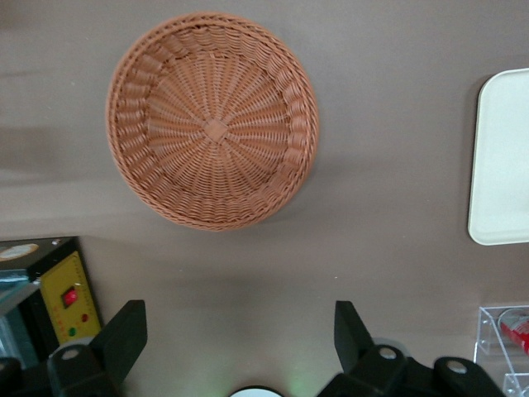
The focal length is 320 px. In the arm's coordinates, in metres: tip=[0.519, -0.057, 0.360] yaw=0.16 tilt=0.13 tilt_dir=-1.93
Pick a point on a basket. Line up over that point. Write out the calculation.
Basket: at (212, 112)
Going straight down, the gripper lands at: (271, 175)
Offset right in the image ≈ -0.086 m
Offset up in the image ≈ 0.094 m
Image right, in the arm's axes = (cos(yaw), sin(yaw)) = (cos(0.16), sin(0.16)) = (0.987, 0.159)
Image up, in the arm's axes = (-sin(yaw), cos(yaw)) = (-0.159, 0.987)
Move = offset right × image right + offset up × image up = -0.086 × (0.987, 0.159) + 0.094 × (-0.159, 0.987) = (-0.100, 0.079) m
New position = tip + move = (0.519, -0.057) + (-0.100, 0.079) = (0.419, 0.022) m
Distance to move = √((-0.100)² + 0.079²) = 0.127 m
Already lined up (within 0.02 m)? 0.127 ≥ 0.02, so no
